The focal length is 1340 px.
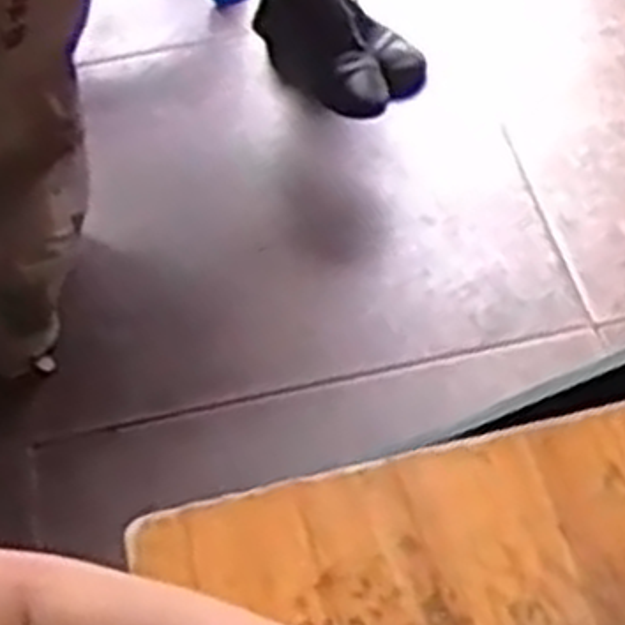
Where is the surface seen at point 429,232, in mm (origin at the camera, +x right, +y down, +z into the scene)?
(135, -93, 1549)

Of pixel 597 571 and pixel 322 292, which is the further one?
pixel 322 292

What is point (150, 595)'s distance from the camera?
37.1cm

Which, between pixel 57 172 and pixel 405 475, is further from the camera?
pixel 57 172

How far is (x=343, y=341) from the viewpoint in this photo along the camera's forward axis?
1.467 metres

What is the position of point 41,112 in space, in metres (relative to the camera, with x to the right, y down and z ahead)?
(-0.274, -0.203, 1.360)

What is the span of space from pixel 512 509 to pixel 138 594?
0.134 metres

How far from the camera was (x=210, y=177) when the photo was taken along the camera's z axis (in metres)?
1.581

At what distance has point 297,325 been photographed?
147.2 cm

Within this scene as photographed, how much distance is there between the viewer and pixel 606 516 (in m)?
0.437

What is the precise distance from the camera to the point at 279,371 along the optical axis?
1437 millimetres

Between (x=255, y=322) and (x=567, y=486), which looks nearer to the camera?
(x=567, y=486)

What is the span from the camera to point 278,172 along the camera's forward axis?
62.67 inches

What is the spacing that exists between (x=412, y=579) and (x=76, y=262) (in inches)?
41.90

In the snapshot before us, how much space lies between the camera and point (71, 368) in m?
1.381

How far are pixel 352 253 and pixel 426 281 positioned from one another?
3.62 inches

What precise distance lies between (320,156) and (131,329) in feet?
1.069

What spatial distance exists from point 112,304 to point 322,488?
1019 mm

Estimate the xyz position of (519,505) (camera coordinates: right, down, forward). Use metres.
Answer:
(0.068, 0.063, 0.442)

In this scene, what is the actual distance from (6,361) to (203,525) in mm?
964

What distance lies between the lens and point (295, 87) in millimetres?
1617
